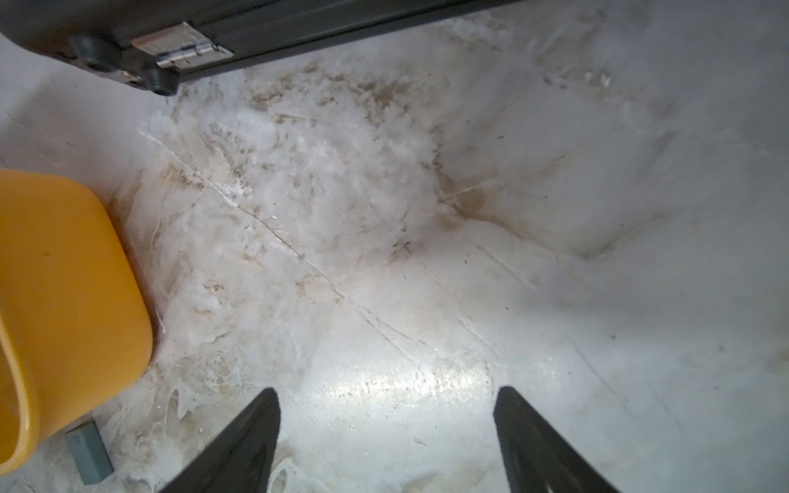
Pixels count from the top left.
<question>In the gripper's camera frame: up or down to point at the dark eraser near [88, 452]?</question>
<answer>down</answer>
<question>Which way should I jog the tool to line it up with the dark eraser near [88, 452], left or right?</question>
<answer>left</answer>
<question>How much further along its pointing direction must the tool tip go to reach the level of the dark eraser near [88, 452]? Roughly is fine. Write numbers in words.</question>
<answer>sixty-seven millimetres</answer>
